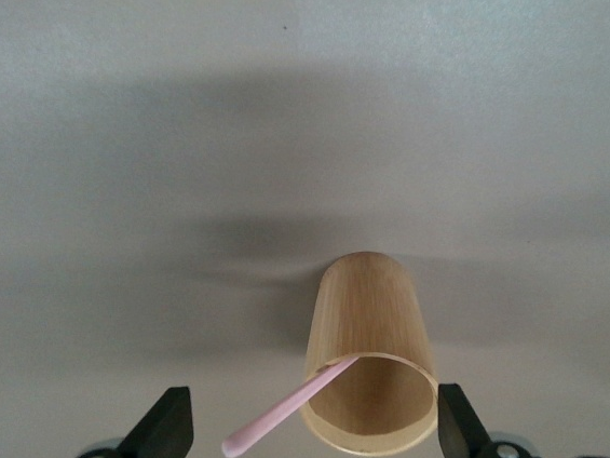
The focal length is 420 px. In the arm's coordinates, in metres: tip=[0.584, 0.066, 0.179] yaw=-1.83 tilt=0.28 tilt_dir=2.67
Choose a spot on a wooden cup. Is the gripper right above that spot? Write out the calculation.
Wooden cup: pixel (354, 299)
Spot straight below the gripper: (341, 227)
Offset right in the image ≈ 0.012 m
Offset up in the image ≈ -0.023 m
Image right, in the arm's axes = (cos(yaw), sin(yaw)) = (cos(-1.83), sin(-1.83)) = (-0.256, -0.967)
Image up, in the arm's axes = (-sin(yaw), cos(yaw)) = (0.967, -0.256)
Move = offset right · image right + offset up · image up = 0.012 · (-0.256, -0.967) + (-0.023) · (0.967, -0.256) = (-0.025, -0.006) m
Goal = tip + move = (0.584, 0.066) + (-0.025, -0.006) = (0.559, 0.060) m
Distance to move = √((-0.025)² + (-0.006)²) = 0.026 m
Lined up (within 0.02 m)? 0.026 ≥ 0.02, so no
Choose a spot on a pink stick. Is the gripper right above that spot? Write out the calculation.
Pink stick: pixel (244, 438)
Spot straight below the gripper: (341, 227)
Offset right in the image ≈ -0.025 m
Offset up in the image ≈ -0.009 m
Image right, in the arm's axes = (cos(yaw), sin(yaw)) = (cos(-1.83), sin(-1.83)) = (-0.256, -0.967)
Image up, in the arm's axes = (-sin(yaw), cos(yaw)) = (0.967, -0.256)
Move = offset right · image right + offset up · image up = -0.025 · (-0.256, -0.967) + (-0.009) · (0.967, -0.256) = (-0.002, 0.026) m
Goal = tip + move = (0.584, 0.066) + (-0.002, 0.026) = (0.582, 0.092) m
Distance to move = √((-0.002)² + 0.026²) = 0.026 m
Lined up (within 0.02 m)? 0.026 ≥ 0.02, so no
